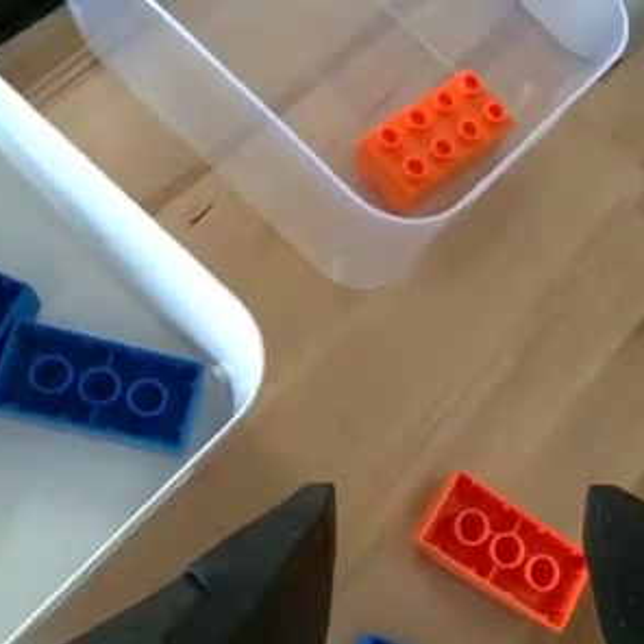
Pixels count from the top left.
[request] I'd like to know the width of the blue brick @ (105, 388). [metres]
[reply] 0.032
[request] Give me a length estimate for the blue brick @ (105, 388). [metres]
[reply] 0.065
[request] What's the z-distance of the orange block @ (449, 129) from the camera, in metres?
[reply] 0.299
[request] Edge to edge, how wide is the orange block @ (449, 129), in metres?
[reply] 0.035
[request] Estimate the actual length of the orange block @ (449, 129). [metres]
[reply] 0.066
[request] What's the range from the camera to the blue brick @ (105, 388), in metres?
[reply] 0.244
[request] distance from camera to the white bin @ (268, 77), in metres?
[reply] 0.308
